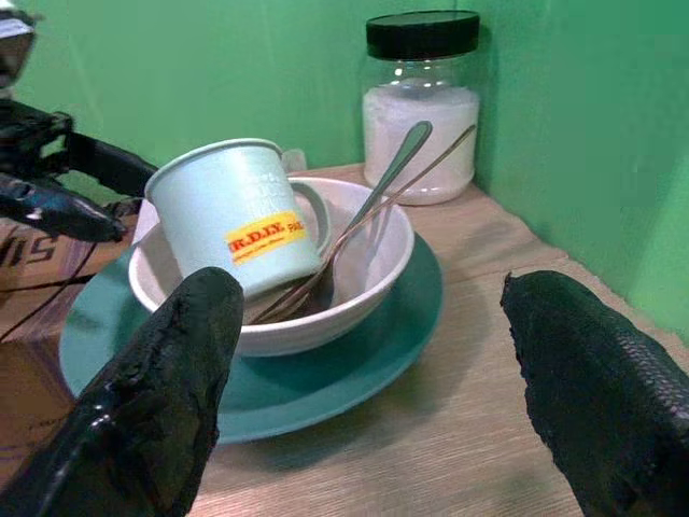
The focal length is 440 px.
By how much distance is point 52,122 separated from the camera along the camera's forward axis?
0.797 feet

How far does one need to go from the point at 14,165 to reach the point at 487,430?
0.27 meters

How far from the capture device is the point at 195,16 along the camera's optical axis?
0.40m

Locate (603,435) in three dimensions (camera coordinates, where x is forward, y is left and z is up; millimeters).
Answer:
(67, -40, -28)

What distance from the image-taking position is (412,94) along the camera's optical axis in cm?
35.9

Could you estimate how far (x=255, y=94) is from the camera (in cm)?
44.3

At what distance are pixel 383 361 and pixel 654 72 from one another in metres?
0.20

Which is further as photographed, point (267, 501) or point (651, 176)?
point (651, 176)

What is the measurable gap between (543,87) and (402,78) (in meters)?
0.11

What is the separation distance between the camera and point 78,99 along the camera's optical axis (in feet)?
1.40

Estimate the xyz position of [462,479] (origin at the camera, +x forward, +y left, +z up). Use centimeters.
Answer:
(18.7, -5.1, -9.7)

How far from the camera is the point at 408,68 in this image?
0.35 metres

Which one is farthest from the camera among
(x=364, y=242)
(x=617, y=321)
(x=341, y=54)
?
(x=341, y=54)

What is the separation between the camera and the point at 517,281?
3.80 inches

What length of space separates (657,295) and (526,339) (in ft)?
0.67

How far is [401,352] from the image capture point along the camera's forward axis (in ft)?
0.71

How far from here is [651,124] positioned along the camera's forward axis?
0.23 metres

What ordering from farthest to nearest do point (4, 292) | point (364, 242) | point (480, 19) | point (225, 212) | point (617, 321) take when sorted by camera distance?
point (4, 292) → point (480, 19) → point (364, 242) → point (225, 212) → point (617, 321)

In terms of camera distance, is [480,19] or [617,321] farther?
[480,19]

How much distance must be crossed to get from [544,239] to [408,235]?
6.08 inches

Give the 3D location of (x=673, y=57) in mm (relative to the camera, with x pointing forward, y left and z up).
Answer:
(212, -160, 96)

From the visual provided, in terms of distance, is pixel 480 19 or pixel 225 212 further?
pixel 480 19

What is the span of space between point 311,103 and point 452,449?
1.191ft
